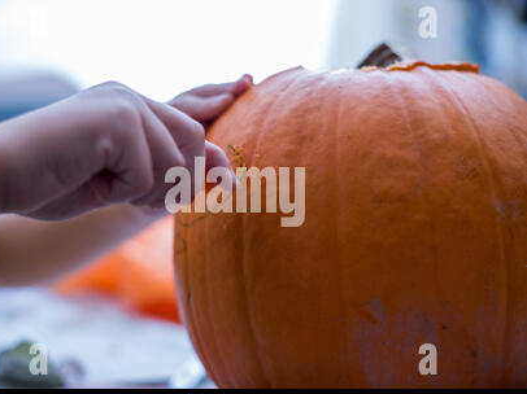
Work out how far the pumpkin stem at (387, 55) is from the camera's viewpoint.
about 60.2 cm

